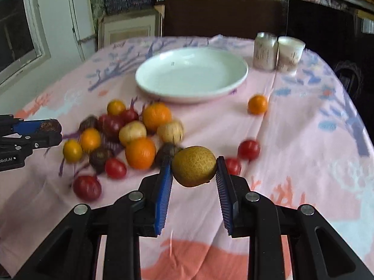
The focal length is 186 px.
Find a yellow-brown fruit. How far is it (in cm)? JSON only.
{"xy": [194, 165], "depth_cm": 10.8}
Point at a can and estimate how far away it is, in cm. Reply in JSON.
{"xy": [265, 51], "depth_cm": 42.3}
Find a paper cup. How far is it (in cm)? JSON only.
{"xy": [290, 53], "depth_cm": 39.1}
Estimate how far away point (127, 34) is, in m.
1.319
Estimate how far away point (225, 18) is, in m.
1.107
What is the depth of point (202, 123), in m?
0.313
